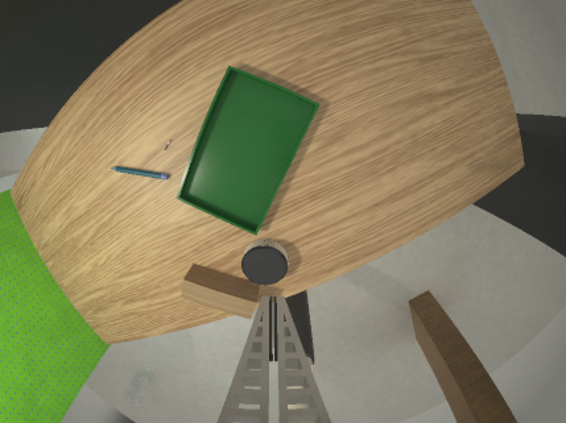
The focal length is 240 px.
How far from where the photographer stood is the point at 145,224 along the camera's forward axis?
0.435 meters

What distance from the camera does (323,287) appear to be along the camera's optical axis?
4.827 feet

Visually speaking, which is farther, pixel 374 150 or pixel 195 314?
pixel 195 314

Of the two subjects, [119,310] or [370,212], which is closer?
[370,212]

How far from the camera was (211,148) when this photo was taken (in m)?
0.385

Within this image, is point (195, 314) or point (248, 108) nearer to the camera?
point (248, 108)

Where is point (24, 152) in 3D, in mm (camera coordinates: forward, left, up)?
(1147, 2238, 493)

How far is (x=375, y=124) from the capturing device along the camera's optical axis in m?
0.372

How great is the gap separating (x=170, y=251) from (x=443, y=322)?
159.9cm

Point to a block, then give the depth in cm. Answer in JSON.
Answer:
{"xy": [220, 291], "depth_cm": 41.2}

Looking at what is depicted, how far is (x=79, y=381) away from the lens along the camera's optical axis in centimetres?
41.0

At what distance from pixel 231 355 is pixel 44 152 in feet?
6.264

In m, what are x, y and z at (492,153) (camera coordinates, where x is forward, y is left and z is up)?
(0.379, -0.469, 0.124)

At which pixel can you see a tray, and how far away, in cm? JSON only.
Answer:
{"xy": [244, 149], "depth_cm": 38.6}

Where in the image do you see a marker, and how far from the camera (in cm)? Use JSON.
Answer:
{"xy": [141, 173], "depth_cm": 38.9}

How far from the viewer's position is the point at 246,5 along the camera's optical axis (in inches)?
11.91

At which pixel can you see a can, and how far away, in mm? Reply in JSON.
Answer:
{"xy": [264, 262], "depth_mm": 418}

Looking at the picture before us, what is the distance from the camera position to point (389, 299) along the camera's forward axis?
151.7cm

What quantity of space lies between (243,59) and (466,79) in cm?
43.9

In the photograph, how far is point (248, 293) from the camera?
1.429ft

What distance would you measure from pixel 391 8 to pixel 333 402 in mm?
3056
